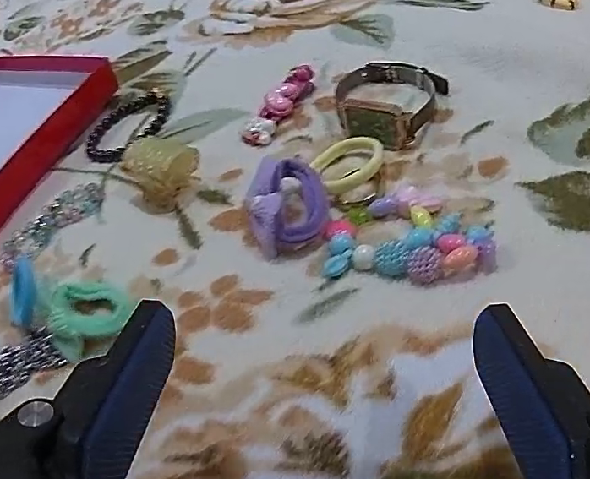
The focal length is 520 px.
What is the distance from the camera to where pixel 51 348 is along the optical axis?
21.4 centimetres

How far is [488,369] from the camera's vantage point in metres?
0.108

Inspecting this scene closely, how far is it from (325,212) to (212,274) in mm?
55

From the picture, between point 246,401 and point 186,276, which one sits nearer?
point 246,401

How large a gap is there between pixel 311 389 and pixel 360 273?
5.4 centimetres

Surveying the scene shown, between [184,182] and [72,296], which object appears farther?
[184,182]

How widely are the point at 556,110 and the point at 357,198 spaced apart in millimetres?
111

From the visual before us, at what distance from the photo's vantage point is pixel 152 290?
221mm

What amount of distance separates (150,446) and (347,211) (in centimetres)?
12.8

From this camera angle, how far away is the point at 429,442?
14.5 cm

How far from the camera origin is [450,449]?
142 millimetres

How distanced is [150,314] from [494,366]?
7.5 centimetres

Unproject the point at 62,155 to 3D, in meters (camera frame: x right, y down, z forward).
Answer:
(-0.162, -0.054, 0.333)

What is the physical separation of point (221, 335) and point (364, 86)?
168 mm

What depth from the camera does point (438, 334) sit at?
171mm

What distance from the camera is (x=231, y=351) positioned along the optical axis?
0.190 metres

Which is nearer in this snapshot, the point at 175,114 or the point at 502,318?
the point at 502,318

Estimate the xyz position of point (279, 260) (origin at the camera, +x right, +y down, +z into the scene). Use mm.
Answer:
(-7, 9, 217)

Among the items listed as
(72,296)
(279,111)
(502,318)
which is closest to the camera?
(502,318)

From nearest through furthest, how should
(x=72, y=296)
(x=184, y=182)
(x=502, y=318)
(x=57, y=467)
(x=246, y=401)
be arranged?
(x=57, y=467) → (x=502, y=318) → (x=246, y=401) → (x=72, y=296) → (x=184, y=182)

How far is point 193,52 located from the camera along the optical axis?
371 mm

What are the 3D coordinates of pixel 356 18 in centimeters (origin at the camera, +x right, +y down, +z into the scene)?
(4.1, -15.0, 32.9)

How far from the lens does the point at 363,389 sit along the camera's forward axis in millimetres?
164
